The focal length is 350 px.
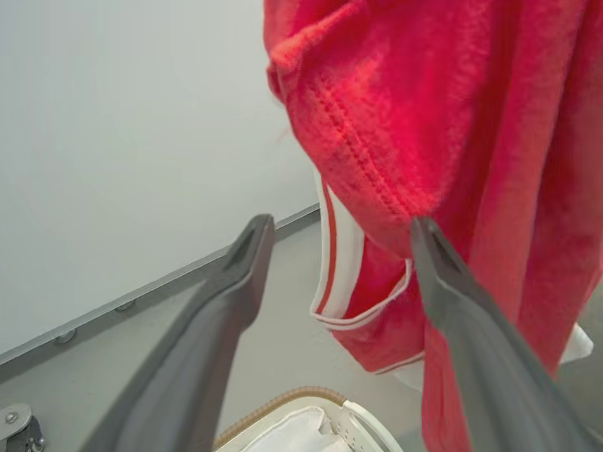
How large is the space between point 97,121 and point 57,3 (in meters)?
0.146

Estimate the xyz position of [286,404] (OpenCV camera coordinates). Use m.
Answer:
(-0.018, 0.219, 0.431)

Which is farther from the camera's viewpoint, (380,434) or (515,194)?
(380,434)

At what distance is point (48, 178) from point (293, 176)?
435 millimetres

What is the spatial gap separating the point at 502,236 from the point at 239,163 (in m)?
0.596

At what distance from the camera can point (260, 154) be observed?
2.238 feet

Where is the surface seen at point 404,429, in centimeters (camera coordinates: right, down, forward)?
(15.9, 31.4, 52.5)

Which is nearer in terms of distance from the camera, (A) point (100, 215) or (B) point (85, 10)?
(B) point (85, 10)

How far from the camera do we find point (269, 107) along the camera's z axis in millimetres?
639

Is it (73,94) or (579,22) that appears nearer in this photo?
(579,22)

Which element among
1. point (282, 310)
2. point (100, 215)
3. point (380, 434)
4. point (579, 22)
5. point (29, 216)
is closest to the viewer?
point (579, 22)

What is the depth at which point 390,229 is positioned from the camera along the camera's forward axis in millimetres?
120

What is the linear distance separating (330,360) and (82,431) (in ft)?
1.317

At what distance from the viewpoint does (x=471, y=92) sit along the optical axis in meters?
0.105

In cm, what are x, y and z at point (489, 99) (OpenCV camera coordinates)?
(6.2, -4.2, 10.6)

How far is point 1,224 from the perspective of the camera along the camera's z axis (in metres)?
0.479

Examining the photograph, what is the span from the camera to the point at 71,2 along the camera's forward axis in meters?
0.401

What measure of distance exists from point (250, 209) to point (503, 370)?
692 millimetres

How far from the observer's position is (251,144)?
2.157 feet

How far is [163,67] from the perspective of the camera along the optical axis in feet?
1.638

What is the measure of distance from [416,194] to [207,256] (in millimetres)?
660

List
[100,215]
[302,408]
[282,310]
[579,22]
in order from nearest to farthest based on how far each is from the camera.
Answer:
[579,22] → [302,408] → [100,215] → [282,310]

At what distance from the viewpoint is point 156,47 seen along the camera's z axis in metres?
0.481
